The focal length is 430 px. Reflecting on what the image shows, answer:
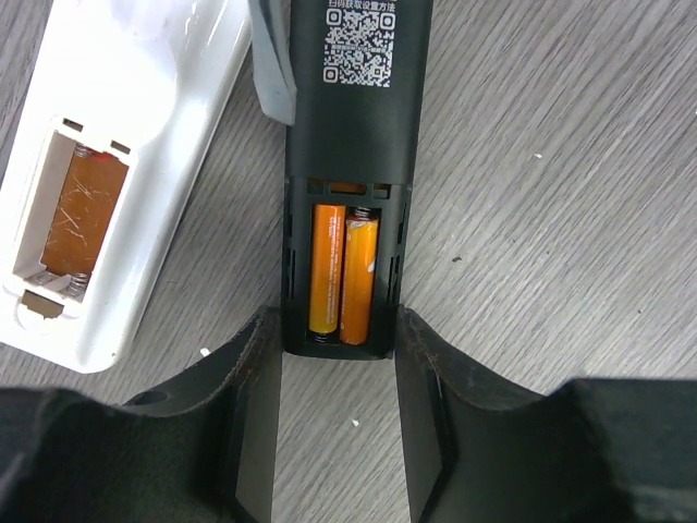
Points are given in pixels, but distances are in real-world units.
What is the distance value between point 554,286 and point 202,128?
12.8 centimetres

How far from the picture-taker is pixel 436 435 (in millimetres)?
80

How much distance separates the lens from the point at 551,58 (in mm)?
131

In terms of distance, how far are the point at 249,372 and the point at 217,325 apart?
2.75 inches

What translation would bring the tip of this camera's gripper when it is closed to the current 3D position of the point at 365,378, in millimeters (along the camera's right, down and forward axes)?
(9, 25, 10)

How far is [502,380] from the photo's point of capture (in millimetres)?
82

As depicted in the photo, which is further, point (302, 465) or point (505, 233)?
point (302, 465)

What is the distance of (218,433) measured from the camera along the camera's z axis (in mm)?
67

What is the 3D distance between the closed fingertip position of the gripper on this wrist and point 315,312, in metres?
0.015

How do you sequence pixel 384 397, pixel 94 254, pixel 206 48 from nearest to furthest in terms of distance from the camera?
pixel 206 48 → pixel 94 254 → pixel 384 397

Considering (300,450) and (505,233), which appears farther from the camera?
(300,450)

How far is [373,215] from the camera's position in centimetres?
13.1

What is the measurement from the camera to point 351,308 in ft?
0.446

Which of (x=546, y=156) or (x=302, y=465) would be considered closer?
(x=546, y=156)

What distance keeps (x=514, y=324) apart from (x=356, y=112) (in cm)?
9.3

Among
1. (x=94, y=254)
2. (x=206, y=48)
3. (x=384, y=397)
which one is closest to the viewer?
(x=206, y=48)

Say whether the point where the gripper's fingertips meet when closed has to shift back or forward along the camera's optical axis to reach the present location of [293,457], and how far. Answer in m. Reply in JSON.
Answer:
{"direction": "forward", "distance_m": 0.019}

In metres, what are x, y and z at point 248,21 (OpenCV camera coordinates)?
(-0.027, -0.066, 0.115)

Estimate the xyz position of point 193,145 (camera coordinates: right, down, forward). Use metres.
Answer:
(-0.045, -0.034, 0.122)

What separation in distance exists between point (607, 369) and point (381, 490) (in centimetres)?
10.0

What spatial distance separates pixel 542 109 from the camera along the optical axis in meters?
0.135

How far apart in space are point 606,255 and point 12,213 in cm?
18.9

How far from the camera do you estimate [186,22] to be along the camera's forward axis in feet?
0.369

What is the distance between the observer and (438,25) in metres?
0.128

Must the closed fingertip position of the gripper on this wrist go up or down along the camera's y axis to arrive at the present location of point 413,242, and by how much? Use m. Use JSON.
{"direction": "up", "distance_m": 0.026}

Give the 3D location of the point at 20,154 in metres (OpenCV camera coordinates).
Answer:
(-0.092, -0.031, 0.118)

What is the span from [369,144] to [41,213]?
0.100 metres
